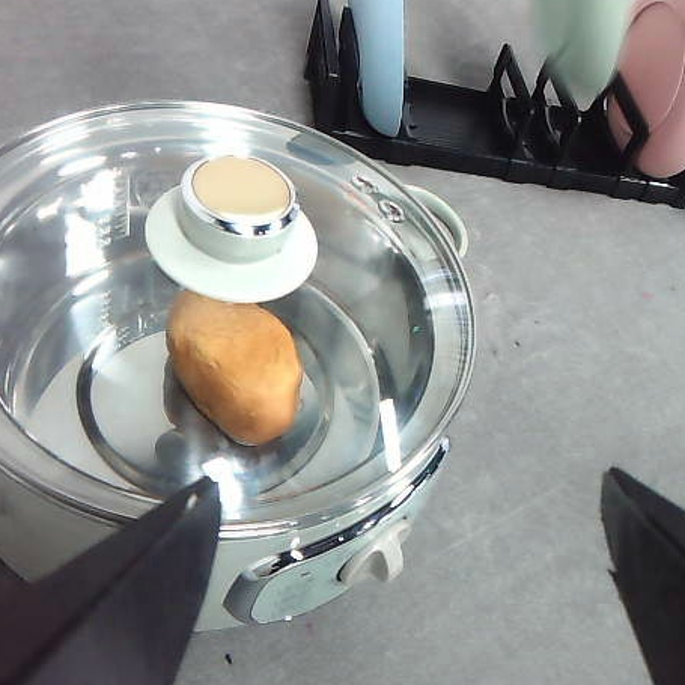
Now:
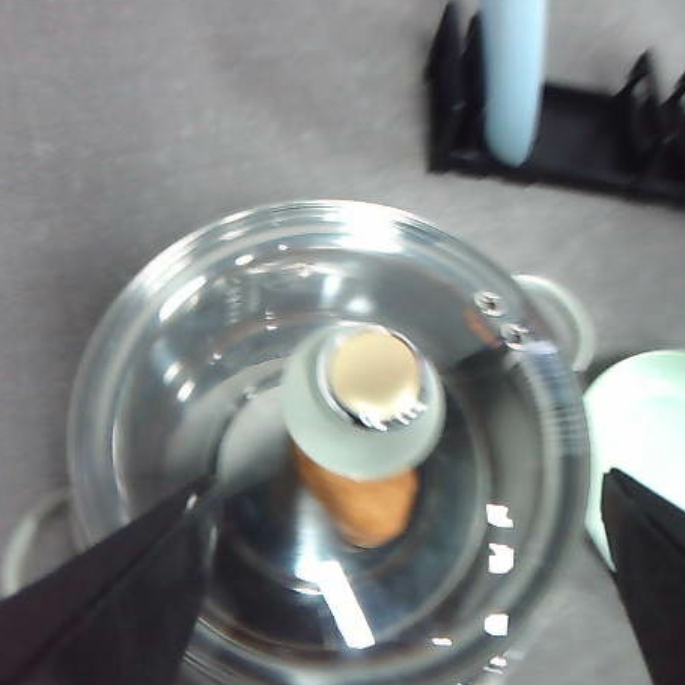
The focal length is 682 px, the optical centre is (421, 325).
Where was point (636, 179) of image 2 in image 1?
[509, 157]
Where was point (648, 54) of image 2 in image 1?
[508, 46]
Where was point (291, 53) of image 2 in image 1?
[170, 51]
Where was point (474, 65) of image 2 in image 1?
[348, 46]
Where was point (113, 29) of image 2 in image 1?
out of view
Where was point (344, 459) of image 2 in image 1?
[215, 284]
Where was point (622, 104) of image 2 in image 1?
[493, 102]
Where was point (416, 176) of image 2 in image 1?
hidden
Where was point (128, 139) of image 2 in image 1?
[0, 115]
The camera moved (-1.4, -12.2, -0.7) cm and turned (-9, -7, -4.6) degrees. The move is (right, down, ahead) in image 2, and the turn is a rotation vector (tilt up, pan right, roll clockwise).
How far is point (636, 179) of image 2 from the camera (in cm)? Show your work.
In image 1: (509, 157)
Lens distortion: small
With the camera's turn undone = (509, 157) rotated by (9, 7, 4.6) degrees = (622, 44)
Shift in y = 44 - 179 = -135 px
Pixels from centre = 44 - 325 = -281 px
Depth = (focal length * move down - pixels from centre * move ahead) / shift = (682 * (-12.2) - (-281) * (-0.7)) / (-135) = (-8320.4 - 196.7) / (-135) = -8517.1 / (-135) = 63.1 cm
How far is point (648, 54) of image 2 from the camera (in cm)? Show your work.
In image 1: (508, 46)
Lens distortion: small
With the camera's turn undone = (508, 46) rotated by (9, 7, 4.6) degrees = (635, -86)
Shift in y = -86 - 54 = -140 px
Pixels from centre = -86 - 325 = -411 px
Depth = (focal length * move down - pixels from centre * move ahead) / shift = (682 * (-12.2) - (-411) * (-0.7)) / (-140) = (-8320.4 - 287.7) / (-140) = -8608.1 / (-140) = 61.5 cm
